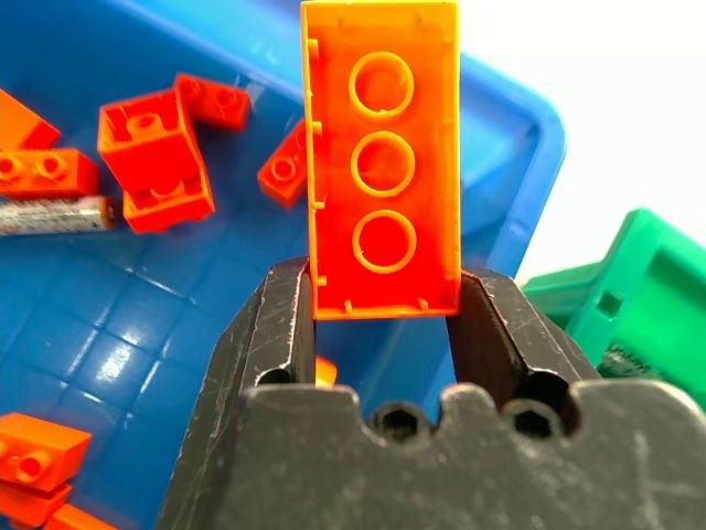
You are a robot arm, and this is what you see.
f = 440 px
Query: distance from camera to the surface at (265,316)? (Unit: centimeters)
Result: 6.9 centimeters.
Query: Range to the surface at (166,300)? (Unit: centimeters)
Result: 17.3 centimeters.
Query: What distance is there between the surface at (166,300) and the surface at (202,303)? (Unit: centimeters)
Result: 1.4 centimeters.
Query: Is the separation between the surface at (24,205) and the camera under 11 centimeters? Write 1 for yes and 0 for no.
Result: 0
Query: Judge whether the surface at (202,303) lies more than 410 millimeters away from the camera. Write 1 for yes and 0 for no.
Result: 0
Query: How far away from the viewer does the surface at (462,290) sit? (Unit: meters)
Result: 0.084 meters.
